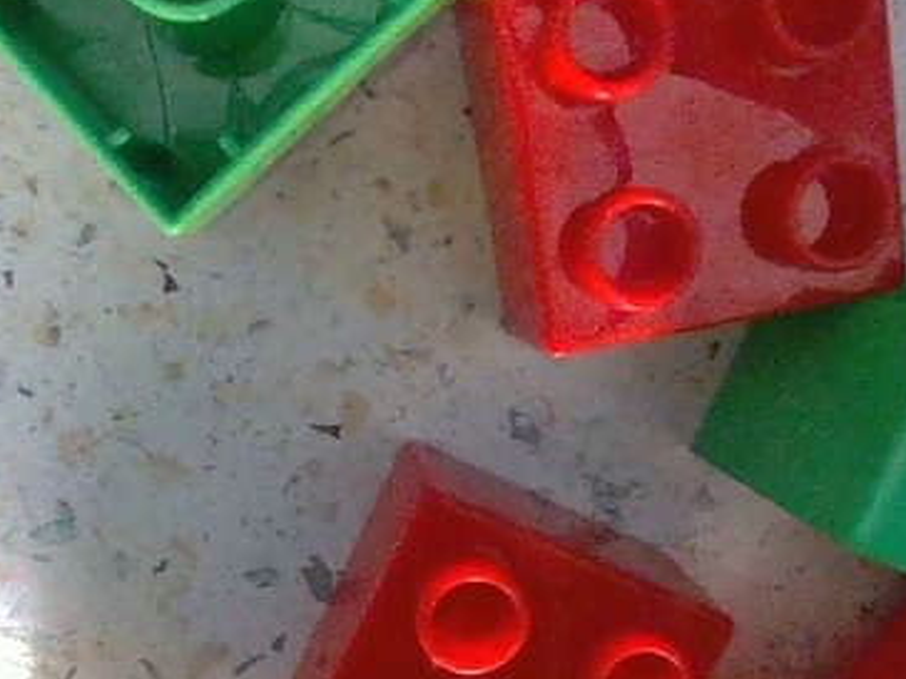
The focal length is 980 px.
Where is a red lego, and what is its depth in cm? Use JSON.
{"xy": [678, 50], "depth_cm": 7.5}
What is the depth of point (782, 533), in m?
0.11
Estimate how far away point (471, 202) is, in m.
0.10
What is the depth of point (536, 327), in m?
0.08
